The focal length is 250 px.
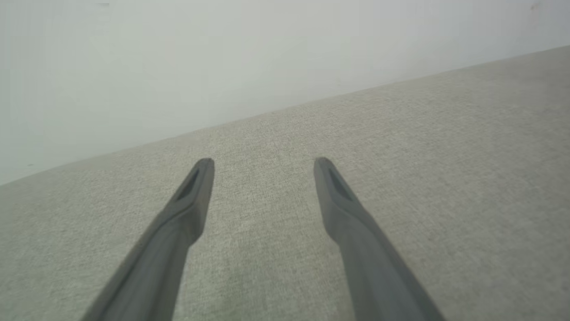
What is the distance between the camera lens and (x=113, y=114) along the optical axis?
44.3 centimetres

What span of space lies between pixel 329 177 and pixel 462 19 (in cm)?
62.2

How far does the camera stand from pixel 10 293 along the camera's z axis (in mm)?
147

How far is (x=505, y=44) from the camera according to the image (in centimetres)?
56.3

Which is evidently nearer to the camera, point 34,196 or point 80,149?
point 34,196

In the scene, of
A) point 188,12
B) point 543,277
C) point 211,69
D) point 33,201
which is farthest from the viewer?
point 211,69

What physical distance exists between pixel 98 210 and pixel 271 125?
183 mm

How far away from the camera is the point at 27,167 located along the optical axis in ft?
1.498

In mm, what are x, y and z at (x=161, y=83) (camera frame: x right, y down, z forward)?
(-221, -139, 434)

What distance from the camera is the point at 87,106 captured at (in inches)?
16.71

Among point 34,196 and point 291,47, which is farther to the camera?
point 291,47

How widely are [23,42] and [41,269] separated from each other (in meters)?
0.407

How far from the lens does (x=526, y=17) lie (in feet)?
1.768

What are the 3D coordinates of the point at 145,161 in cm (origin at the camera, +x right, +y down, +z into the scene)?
(-15.3, 0.1, 26.8)

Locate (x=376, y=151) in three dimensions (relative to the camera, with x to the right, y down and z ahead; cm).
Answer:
(7.4, -0.7, 20.7)

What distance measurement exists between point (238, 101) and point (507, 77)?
40.4 centimetres

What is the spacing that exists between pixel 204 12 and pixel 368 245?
446mm

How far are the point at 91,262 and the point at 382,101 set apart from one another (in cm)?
30.7

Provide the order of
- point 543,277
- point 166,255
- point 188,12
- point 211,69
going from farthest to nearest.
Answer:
point 211,69 → point 188,12 → point 543,277 → point 166,255

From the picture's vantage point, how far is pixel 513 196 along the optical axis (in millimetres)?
153

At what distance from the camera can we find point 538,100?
23.4cm

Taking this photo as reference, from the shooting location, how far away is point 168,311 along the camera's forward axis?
66 millimetres

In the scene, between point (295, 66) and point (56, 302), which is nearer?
point (56, 302)
